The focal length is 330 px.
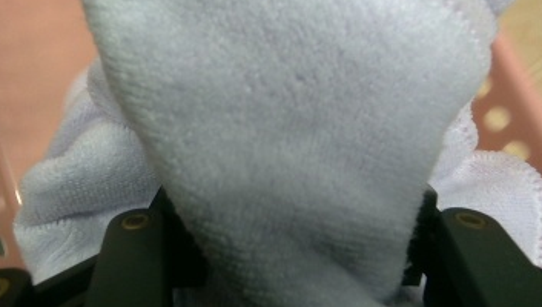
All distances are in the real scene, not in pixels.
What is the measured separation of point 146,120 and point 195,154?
0.037ft

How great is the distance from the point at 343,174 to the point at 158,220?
4.1 cm

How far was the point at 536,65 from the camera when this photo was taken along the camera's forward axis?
10.14 inches

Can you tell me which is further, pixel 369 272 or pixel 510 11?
pixel 510 11

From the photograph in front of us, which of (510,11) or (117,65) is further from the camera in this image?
(510,11)

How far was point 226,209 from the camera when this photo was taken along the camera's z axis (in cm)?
6.4

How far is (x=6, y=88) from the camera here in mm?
156

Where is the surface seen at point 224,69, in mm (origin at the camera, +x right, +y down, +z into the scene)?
(-8, -15, 60)

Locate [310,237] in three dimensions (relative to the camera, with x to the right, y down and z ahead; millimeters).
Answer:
(8, 17, 68)

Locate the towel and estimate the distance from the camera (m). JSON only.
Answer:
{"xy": [295, 135], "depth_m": 0.065}

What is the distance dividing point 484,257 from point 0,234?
0.163 metres

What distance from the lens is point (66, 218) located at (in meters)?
0.090

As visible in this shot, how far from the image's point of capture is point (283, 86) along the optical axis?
61 mm

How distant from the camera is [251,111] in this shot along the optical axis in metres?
0.063

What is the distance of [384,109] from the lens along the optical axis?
65mm

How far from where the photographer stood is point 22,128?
0.155 m

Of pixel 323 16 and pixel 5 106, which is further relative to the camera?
pixel 5 106

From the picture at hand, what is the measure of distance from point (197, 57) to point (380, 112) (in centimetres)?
3.6
